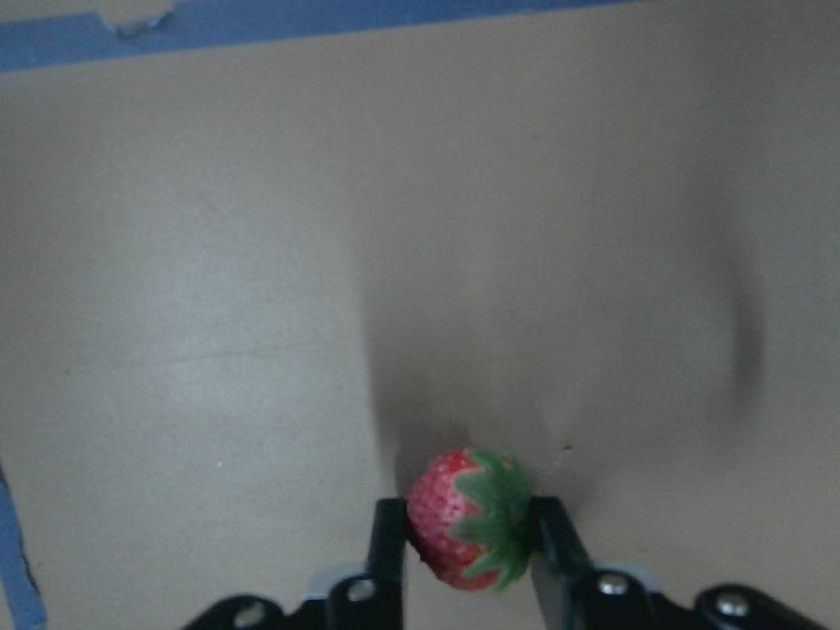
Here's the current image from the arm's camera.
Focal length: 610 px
Q: How wide does the strawberry seen at (467,502) measure in cm? Leave out the unit.
A: 2.8
